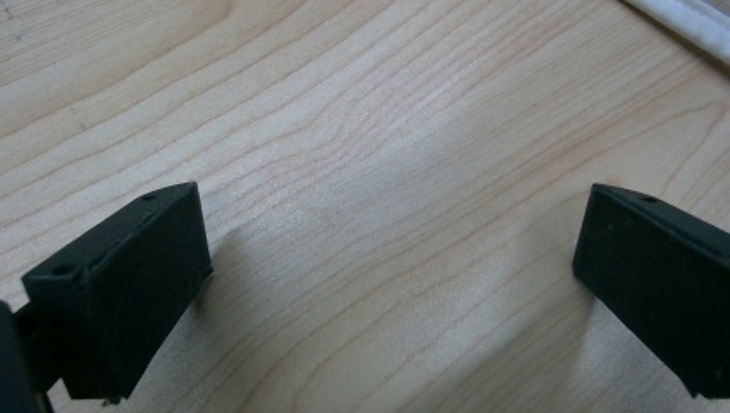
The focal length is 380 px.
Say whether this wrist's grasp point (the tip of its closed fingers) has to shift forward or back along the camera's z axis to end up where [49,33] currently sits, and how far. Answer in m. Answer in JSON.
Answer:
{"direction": "forward", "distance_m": 0.018}

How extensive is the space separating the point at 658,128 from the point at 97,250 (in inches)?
5.72

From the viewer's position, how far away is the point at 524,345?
0.091 m

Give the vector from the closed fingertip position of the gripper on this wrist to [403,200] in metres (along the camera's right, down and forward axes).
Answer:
(0.006, 0.003, -0.003)

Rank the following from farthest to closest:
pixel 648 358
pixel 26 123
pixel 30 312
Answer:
pixel 26 123 > pixel 648 358 > pixel 30 312

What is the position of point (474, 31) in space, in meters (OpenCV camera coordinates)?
(0.037, -0.060, 0.128)

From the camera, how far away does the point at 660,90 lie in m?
0.119

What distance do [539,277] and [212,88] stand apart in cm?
11.1

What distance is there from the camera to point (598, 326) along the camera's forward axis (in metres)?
0.092

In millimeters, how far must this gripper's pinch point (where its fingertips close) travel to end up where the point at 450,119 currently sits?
32

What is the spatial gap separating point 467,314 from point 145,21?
141 millimetres

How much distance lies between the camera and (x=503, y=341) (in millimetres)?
91

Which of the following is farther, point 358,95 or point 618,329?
point 358,95

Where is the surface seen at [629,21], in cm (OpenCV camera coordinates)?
(9.2, -6.5, 13.0)

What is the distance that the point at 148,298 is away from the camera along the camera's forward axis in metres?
0.062

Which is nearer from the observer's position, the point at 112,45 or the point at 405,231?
the point at 405,231

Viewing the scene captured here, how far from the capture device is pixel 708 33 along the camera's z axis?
4.63 inches

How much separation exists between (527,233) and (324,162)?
0.060m

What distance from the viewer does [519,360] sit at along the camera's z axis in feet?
0.294

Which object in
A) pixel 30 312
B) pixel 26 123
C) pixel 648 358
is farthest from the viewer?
pixel 26 123

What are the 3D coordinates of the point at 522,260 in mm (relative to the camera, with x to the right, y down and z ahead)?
(42, 14, 98)

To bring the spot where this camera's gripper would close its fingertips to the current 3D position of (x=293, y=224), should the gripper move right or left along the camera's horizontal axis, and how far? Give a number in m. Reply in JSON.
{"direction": "left", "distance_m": 0.024}

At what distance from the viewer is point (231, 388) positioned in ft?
0.288

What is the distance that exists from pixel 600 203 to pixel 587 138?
0.057m

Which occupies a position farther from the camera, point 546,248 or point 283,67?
point 283,67

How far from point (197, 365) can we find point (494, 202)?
0.288 feet

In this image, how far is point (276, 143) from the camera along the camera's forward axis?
111 mm
